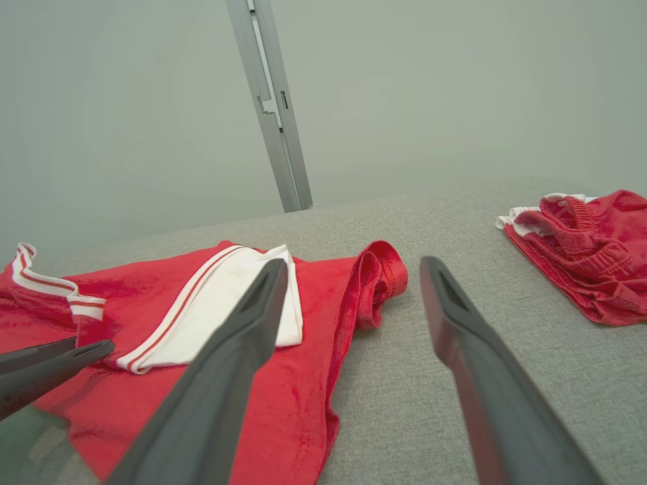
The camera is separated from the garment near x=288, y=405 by 20.5 cm.
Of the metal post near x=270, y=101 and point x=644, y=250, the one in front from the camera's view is point x=644, y=250.
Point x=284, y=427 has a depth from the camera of 19.5 cm.
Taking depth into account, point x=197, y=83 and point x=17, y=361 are 51.9 cm apart.
